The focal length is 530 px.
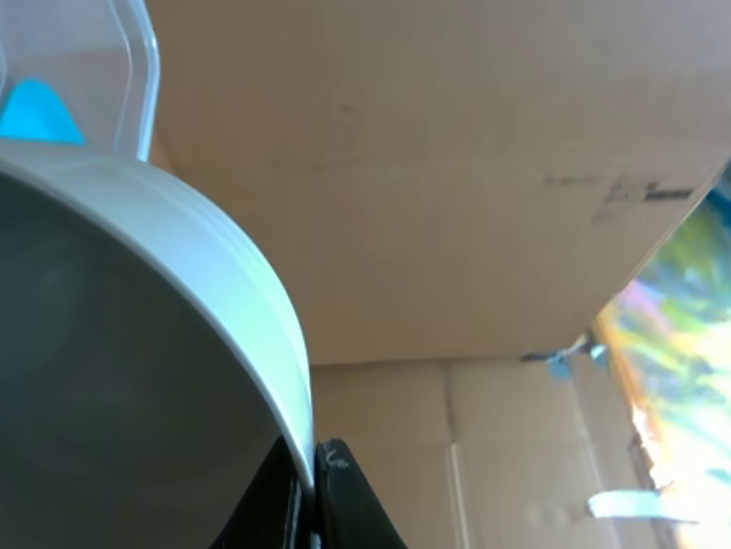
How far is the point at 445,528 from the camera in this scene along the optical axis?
1115 mm

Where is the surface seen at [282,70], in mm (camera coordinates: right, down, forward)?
(-96, -233, 597)

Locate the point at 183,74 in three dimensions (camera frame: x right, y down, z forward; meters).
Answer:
(-0.209, -0.230, 0.586)

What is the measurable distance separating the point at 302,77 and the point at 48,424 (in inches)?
21.62

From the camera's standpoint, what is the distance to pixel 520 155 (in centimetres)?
74.7

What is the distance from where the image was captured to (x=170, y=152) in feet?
2.191

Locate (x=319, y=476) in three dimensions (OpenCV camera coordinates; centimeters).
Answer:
(-0.7, 3.0, 7.8)

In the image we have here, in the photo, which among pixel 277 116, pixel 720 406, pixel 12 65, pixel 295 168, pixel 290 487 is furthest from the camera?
pixel 720 406

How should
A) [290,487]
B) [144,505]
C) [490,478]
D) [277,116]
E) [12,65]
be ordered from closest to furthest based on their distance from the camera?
[290,487] → [144,505] → [12,65] → [277,116] → [490,478]

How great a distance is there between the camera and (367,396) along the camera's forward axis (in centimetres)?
125.4

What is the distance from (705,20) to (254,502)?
723 mm

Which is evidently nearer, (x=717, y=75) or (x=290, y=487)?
(x=290, y=487)

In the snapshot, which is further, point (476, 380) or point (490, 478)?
point (476, 380)

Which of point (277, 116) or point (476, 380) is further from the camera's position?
point (476, 380)

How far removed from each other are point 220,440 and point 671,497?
4.354ft

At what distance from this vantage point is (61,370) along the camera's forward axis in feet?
0.424

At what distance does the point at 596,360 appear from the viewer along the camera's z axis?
1.349 meters

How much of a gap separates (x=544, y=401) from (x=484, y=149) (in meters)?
0.769

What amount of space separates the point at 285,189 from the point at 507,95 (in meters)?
0.317

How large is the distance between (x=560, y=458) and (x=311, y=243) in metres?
0.775

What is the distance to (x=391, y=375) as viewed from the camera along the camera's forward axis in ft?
4.232

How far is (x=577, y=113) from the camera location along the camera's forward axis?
0.693m

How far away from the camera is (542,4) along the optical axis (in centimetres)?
56.7
